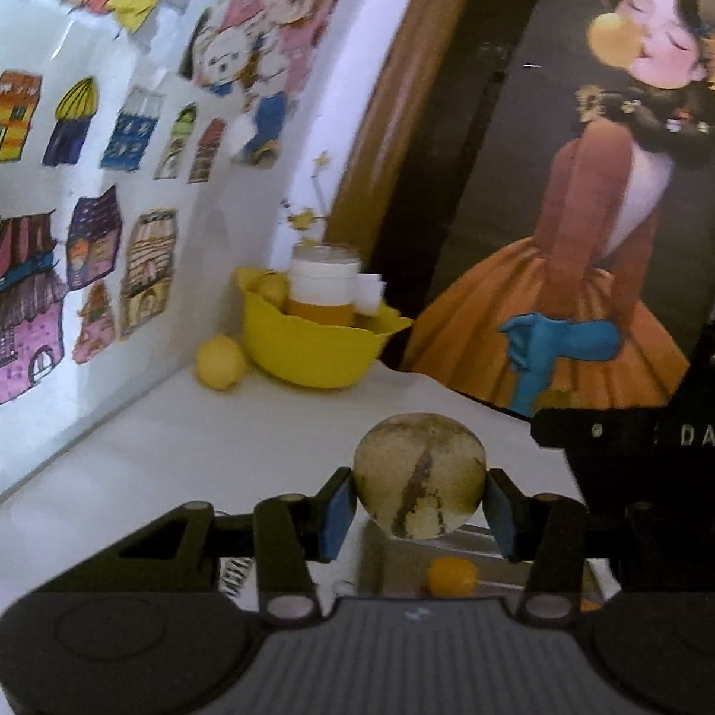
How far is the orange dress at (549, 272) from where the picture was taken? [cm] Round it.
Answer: 81 centimeters
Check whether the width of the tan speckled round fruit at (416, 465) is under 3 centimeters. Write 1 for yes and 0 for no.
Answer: 0
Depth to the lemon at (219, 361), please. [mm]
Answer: 418 millimeters
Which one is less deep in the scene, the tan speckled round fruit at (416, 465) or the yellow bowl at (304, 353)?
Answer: the tan speckled round fruit
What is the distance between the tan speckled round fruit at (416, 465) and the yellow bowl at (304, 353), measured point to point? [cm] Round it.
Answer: 35 centimeters
